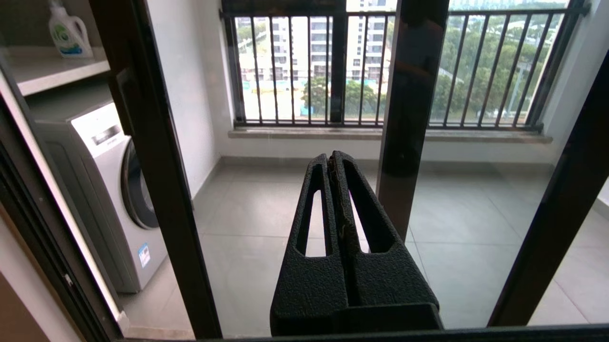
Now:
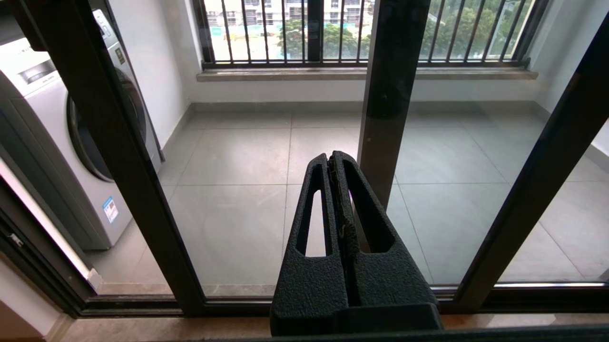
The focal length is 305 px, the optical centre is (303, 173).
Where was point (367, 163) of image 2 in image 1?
hidden
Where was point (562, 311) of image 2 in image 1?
out of view
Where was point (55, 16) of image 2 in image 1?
[141, 102]
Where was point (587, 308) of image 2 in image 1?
out of view
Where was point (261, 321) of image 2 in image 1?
out of view
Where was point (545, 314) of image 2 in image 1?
out of view
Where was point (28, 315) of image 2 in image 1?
out of view
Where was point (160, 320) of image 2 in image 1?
out of view
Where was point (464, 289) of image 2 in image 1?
out of view
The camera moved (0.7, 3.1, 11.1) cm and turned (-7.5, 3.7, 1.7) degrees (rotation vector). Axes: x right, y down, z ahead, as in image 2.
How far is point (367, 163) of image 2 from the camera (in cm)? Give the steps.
Same point in image 1: hidden, so can't triangulate
Depth: about 68.5 cm
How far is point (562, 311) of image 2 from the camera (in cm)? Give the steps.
Same point in image 1: out of view, so can't triangulate
Depth: about 108.2 cm
